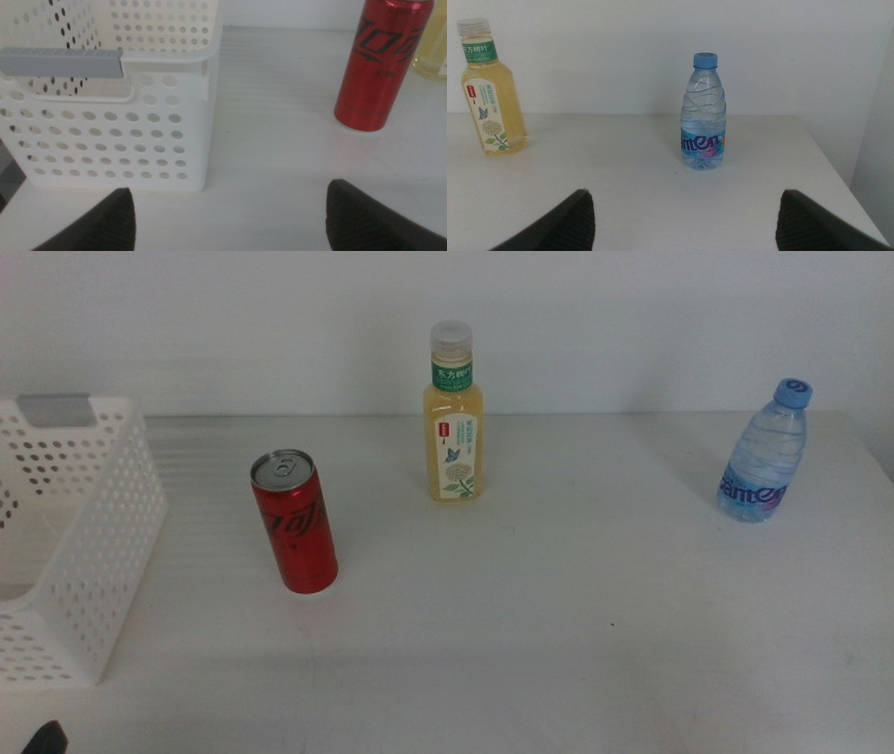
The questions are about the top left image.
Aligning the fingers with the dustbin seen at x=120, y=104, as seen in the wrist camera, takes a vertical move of 1 cm up.
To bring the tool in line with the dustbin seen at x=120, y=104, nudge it left.
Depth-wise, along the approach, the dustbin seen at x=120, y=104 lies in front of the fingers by 10 cm.
